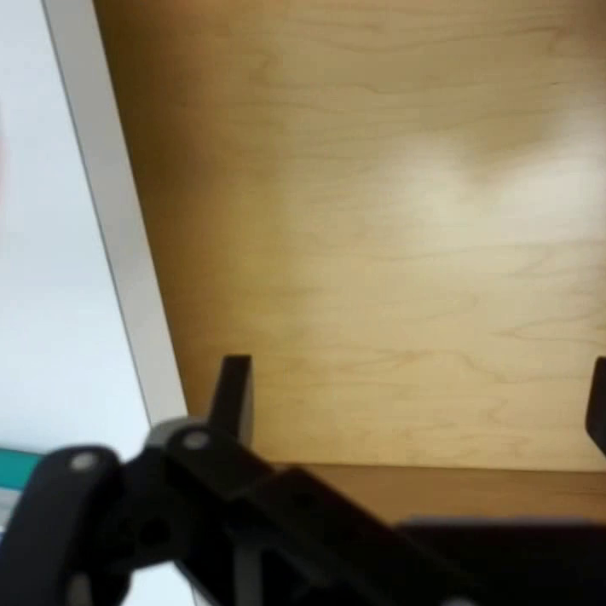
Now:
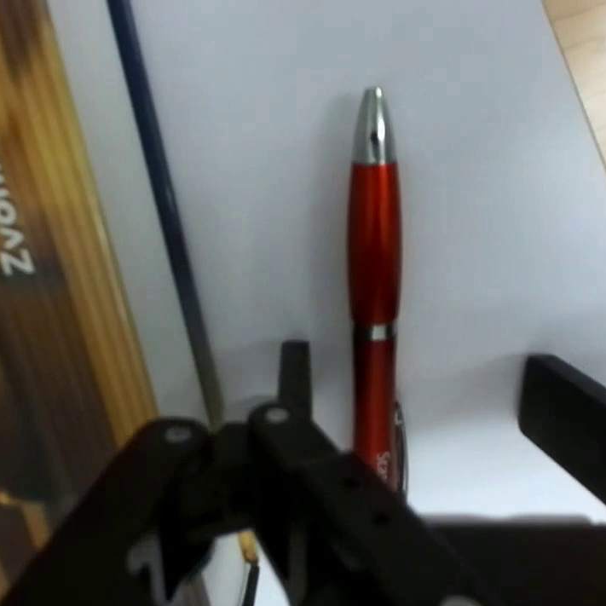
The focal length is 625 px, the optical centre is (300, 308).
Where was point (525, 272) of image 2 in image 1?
[51, 212]
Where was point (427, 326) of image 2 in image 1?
[5, 222]
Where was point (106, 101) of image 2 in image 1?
out of view
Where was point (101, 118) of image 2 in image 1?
out of view
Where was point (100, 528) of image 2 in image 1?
on the gripper
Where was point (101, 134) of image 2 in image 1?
out of view
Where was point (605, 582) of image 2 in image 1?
on the gripper
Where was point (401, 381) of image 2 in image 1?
out of view
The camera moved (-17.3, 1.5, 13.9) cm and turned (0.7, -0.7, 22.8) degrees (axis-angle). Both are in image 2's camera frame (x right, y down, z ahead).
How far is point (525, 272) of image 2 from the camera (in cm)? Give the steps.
Same point in image 1: (51, 212)
Lens distortion: small
Without the rotation = (51, 212) rotated by (-0.7, 0.7, -22.8) degrees = (44, 322)
Disparity in x = 44 - 525 = -481 px
Pixels from centre = 44 - 300 = -256 px
Depth = (focal length * move right - pixels from centre * move ahead) / disparity = (625 * (-17.3) - (-256) * 13.9) / (-481) = (-10812.5 - (-3558.4)) / (-481) = -7254.1 / (-481) = 15.1 cm
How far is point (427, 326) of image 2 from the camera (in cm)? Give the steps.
Same point in image 1: (5, 222)
Lens distortion: small
Without the rotation = (5, 222) rotated by (-0.7, 0.7, -22.8) degrees = (6, 349)
Disparity in x = 6 - 427 = -421 px
Pixels from centre = 6 - 300 = -294 px
Depth = (focal length * move right - pixels from centre * move ahead) / disparity = (625 * (-17.3) - (-294) * 13.9) / (-421) = (-10812.5 - (-4086.6)) / (-421) = -6725.9 / (-421) = 16.0 cm
